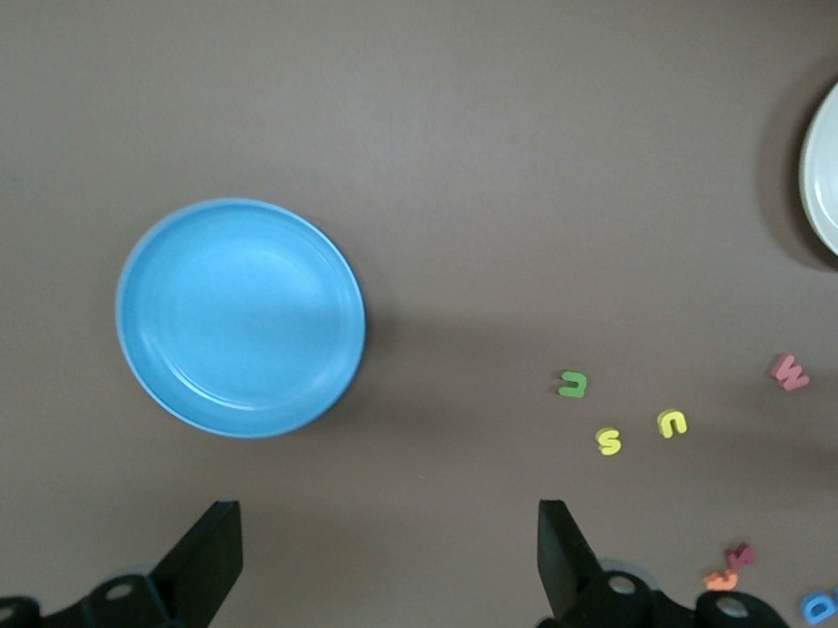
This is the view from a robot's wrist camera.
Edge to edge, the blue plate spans 198 millimetres.
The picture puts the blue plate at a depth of 430 millimetres.
